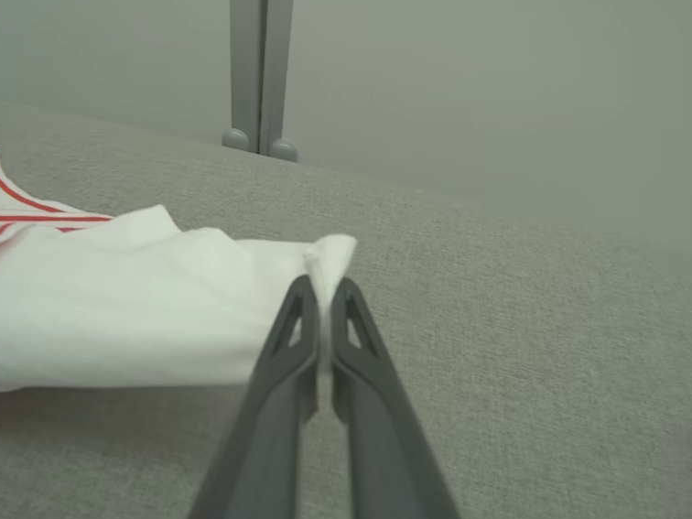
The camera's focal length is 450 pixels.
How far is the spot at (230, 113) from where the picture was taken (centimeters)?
62.4
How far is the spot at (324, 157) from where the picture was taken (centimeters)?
65.0
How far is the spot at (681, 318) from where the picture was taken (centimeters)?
27.6
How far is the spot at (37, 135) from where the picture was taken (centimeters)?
30.9
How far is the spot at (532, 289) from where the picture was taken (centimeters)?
26.9
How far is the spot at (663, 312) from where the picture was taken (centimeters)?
27.8
